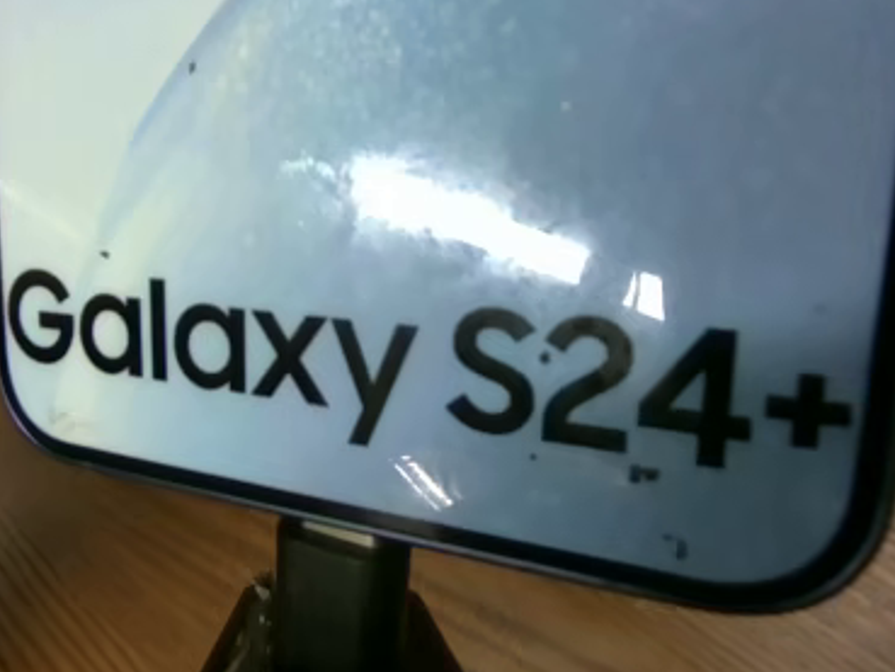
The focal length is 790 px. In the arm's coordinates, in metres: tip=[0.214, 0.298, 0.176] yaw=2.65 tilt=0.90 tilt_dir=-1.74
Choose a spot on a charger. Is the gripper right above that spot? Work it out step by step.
Charger: at (326, 564)
Where the gripper would land: (570, 663)
Error right in the picture ≈ 0.008 m, ignoring height (the point only appears left of the landing spot because of the viewpoint)
Error up in the picture ≈ 0.003 m
Picture right, in the arm's axes = (cos(yaw), sin(yaw)) = (cos(2.65), sin(2.65)) = (-0.882, 0.472)
Picture up, in the arm's axes = (-sin(yaw), cos(yaw)) = (-0.472, -0.882)
Move = error right * picture right + error up * picture up = 0.008 * (-0.882, 0.472) + 0.003 * (-0.472, -0.882) = (-0.008, 0.001) m
New position = tip + move = (0.214, 0.298) + (-0.008, 0.001) = (0.206, 0.299) m
Distance to move = sqrt((-0.008)^2 + 0.001^2) = 0.008 m
Lined up (within 0.02 m)? 0.008 < 0.02, so yes
